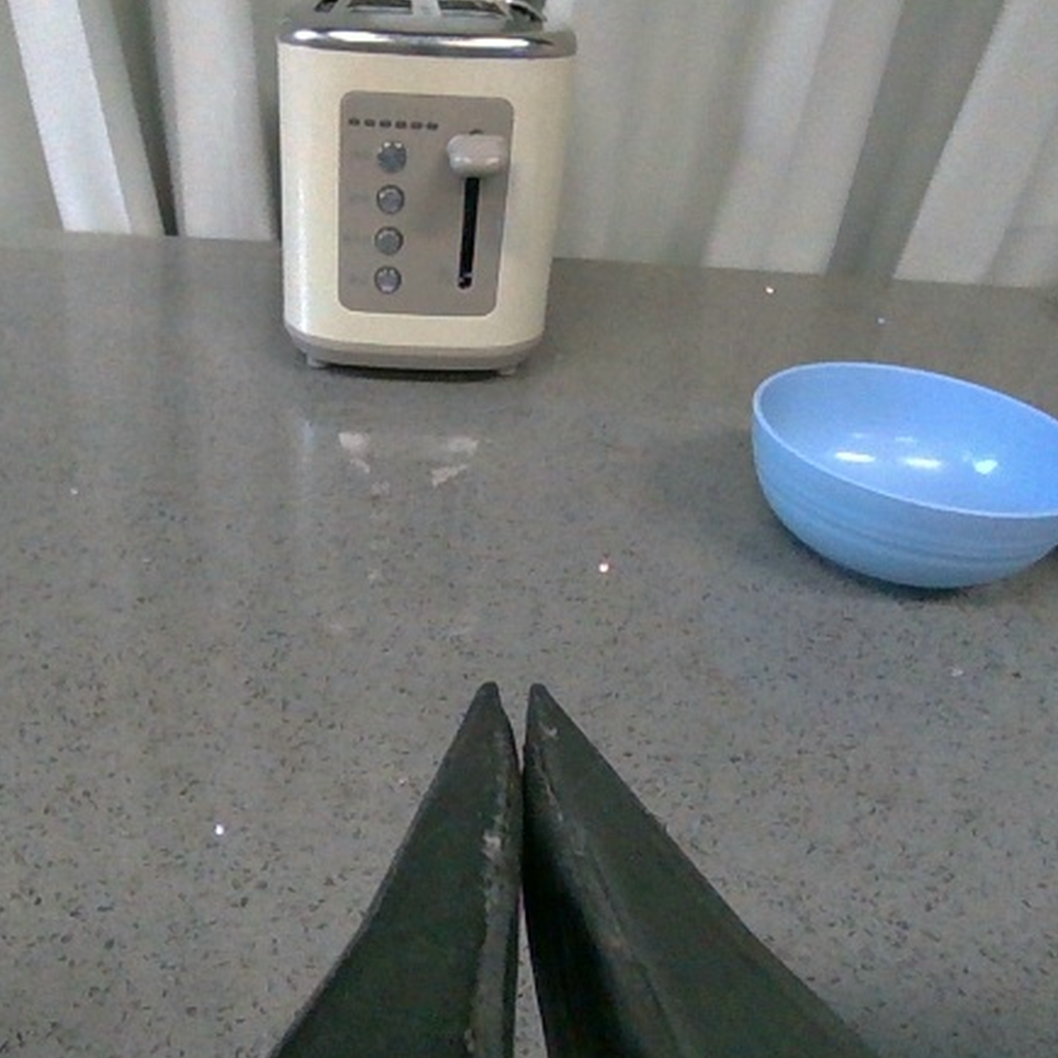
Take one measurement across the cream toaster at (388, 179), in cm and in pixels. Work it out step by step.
Actual span ≈ 14.2 cm
Endpoints: (283, 175), (560, 186)
Span in pixels = √((560 − 283)² + (186 − 175)²) = 277 px
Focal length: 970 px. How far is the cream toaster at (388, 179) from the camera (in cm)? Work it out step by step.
Distance = focal length × actual span ÷ span in pixels = 970 × 14.2 ÷ 277 = 49.7 cm
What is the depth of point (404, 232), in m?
0.498
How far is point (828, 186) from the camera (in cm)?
72.2
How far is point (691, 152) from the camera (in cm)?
73.1
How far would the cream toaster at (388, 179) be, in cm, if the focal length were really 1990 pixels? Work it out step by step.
Distance = focal length × actual span ÷ span in pixels = 1990 × 14.2 ÷ 277 = 102.0 cm
